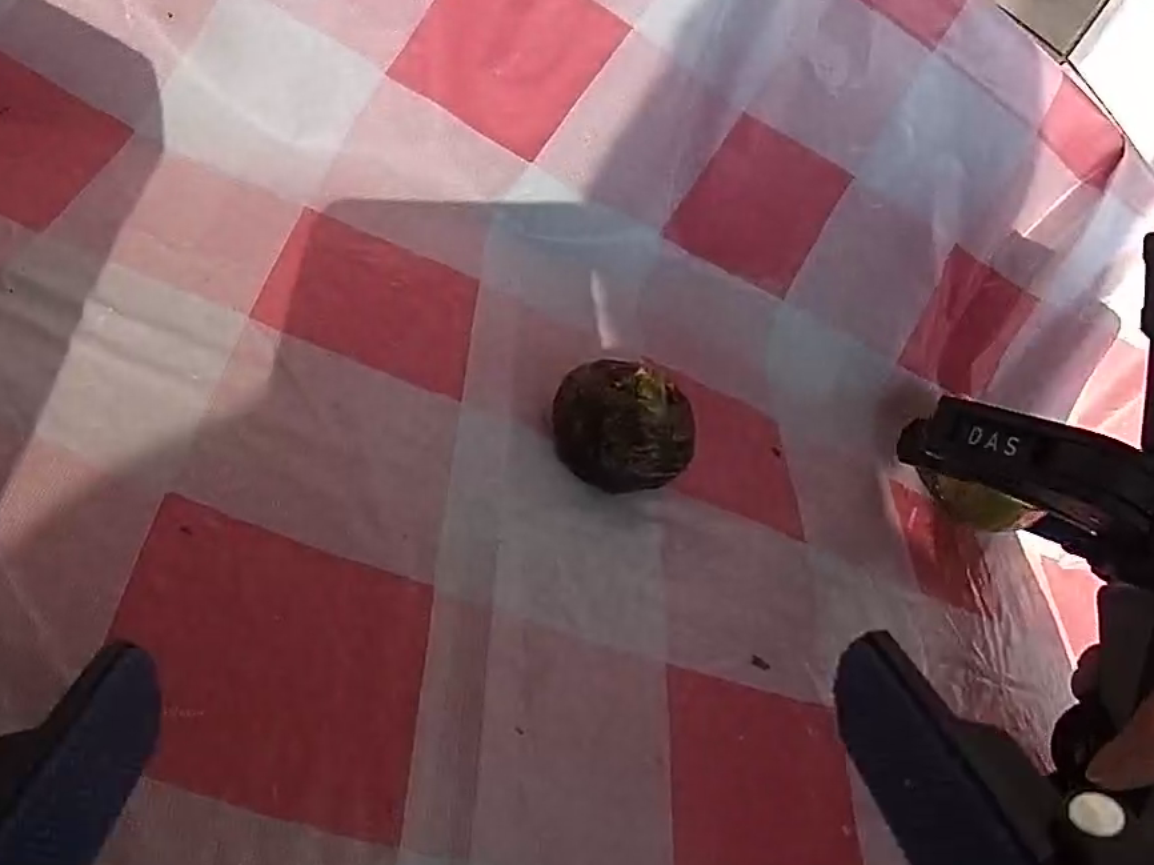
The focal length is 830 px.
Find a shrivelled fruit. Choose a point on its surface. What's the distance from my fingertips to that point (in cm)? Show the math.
Where the fingertips would meet: at (500, 631), depth ≈ 13.1 cm
Shrivelled fruit: at (620, 420), depth ≈ 20.2 cm
Ahead = object depth - fingertip depth = 20.2 - 13.1 = 7.1 cm
Right of the fingertips ≈ 2.9 cm
Down from the fingertips ≈ -3.4 cm
Straight-line distance = √(ahead² + right² + down²) = √(7.1² + 2.9² + (-3.4)²) = 8.4 cm
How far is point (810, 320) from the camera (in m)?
0.303
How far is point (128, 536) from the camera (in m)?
0.140
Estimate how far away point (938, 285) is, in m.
0.297
